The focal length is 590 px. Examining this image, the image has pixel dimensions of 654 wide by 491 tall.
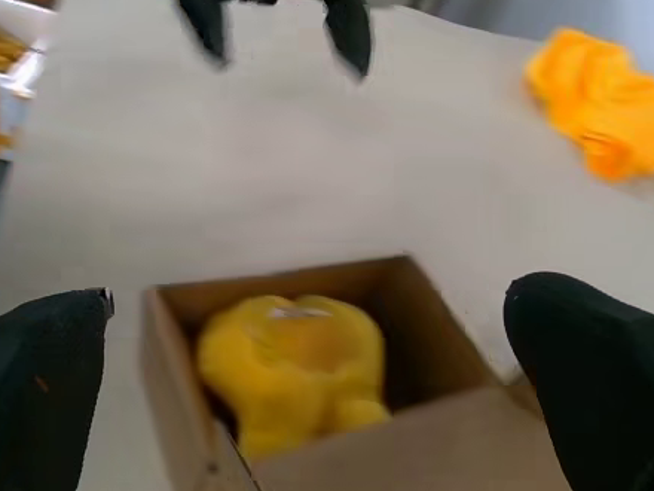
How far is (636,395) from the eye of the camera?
0.070 meters

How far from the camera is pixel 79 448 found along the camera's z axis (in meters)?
0.083

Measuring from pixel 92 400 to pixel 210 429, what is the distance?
12.1cm

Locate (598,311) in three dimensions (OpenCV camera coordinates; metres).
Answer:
(0.036, 0.009, 0.081)

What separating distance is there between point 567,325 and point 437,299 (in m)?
0.205

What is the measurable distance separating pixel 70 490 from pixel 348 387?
0.576 ft

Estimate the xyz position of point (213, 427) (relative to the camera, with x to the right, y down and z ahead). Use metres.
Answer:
(-0.041, 0.066, 0.207)

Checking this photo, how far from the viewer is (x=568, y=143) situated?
2.160 feet

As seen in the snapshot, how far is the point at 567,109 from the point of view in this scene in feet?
2.279

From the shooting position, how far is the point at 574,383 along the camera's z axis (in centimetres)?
8.3

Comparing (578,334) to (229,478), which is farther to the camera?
(229,478)

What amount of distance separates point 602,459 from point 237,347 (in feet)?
0.600

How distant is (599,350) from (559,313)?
1.1 centimetres

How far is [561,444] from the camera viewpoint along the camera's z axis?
8.6 centimetres

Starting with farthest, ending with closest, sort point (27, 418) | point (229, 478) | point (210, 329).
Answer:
1. point (210, 329)
2. point (229, 478)
3. point (27, 418)

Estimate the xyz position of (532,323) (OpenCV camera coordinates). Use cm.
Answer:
(3.3, 1.3, 9.5)

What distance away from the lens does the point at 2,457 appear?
0.194 ft

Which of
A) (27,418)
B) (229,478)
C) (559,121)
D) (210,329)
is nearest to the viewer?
(27,418)

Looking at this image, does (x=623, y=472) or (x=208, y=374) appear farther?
(x=208, y=374)

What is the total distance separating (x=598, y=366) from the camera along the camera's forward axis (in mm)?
77

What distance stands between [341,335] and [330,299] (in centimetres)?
2.3

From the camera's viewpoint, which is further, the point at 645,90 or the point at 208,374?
the point at 645,90

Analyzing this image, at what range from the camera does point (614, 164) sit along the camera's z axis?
25.03 inches
